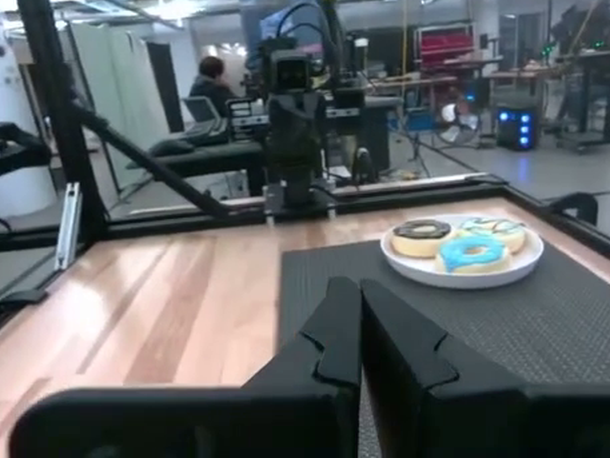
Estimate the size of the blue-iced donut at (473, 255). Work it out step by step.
Physical size ≈ 7.9 cm
Edge pixels: (437, 255), (510, 255)
Size in pixels = 510 - 437 = 73 px
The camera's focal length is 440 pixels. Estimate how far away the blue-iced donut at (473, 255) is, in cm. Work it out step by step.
Distance = focal length · physical size / size in pixels = 440 · 7.9 / 73 = 47.6 cm
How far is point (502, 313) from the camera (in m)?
0.425
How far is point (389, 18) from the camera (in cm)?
409.1
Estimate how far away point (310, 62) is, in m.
0.587
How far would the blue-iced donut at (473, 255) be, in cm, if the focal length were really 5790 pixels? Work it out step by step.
Distance = focal length · physical size / size in pixels = 5790 · 7.9 / 73 = 626.6 cm
